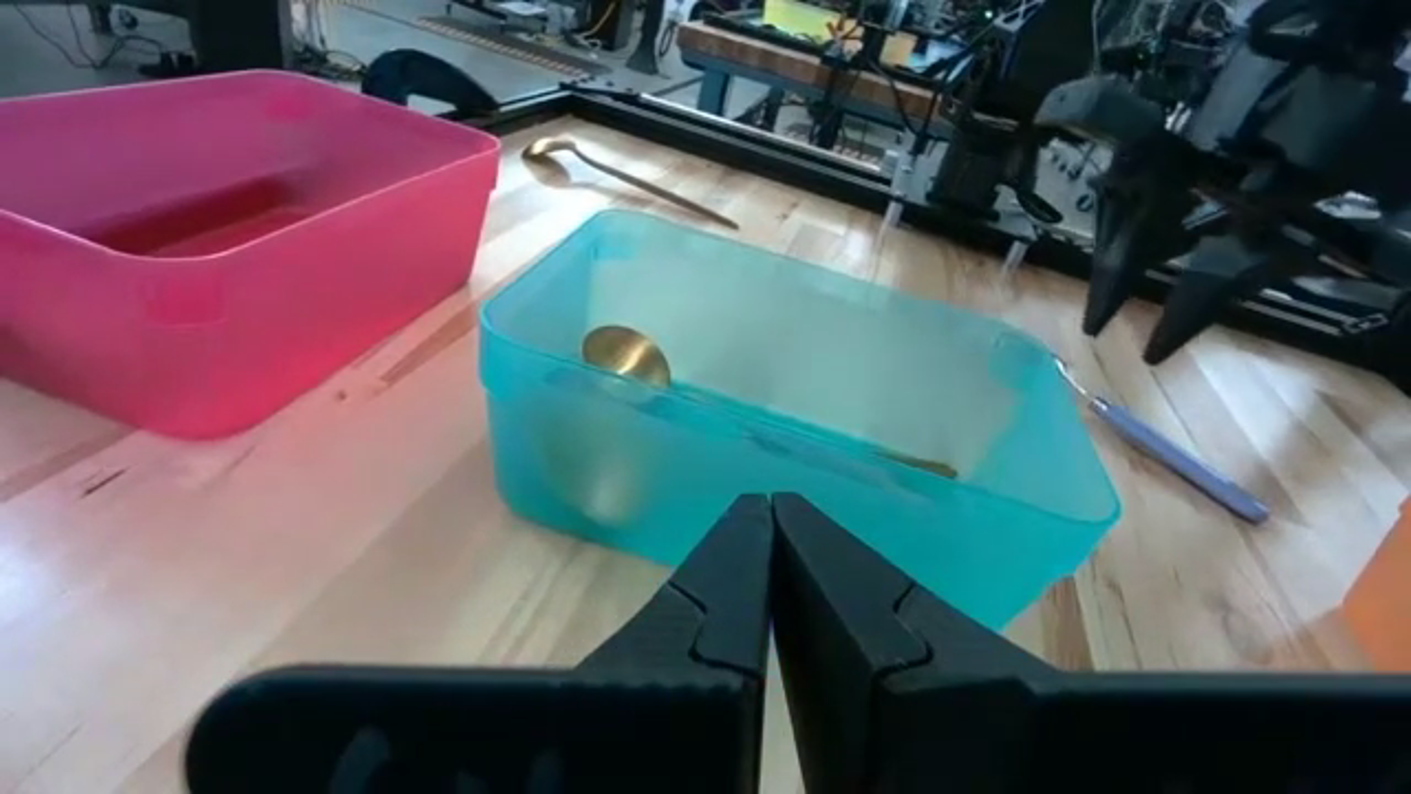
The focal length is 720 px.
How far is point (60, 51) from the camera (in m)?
2.93
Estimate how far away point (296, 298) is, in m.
0.23
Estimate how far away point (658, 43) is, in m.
5.30
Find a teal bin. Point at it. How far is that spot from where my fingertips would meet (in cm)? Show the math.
Where the fingertips would meet: pixel (776, 528), depth ≈ 11.0 cm
Teal bin: pixel (552, 451), depth ≈ 20.8 cm
Ahead = object depth - fingertip depth = 20.8 - 11.0 = 9.8 cm
Right of the fingertips ≈ -5.6 cm
Down from the fingertips ≈ -0.5 cm
Straight-line distance = √(ahead² + right² + down²) = √(9.8² + (-5.6)² + (-0.5)²) = 11.3 cm
